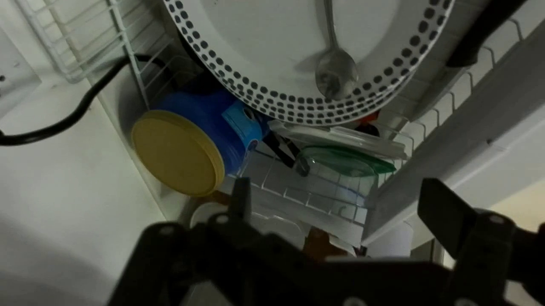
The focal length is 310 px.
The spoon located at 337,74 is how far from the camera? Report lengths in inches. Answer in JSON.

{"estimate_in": 11.8}

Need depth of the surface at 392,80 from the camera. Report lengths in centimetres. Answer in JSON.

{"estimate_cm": 28.9}

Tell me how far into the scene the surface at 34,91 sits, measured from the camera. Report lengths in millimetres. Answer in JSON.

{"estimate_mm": 331}

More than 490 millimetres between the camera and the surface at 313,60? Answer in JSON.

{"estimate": false}

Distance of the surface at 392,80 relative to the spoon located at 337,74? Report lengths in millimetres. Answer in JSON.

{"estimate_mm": 51}

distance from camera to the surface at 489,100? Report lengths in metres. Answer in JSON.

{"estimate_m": 0.307}

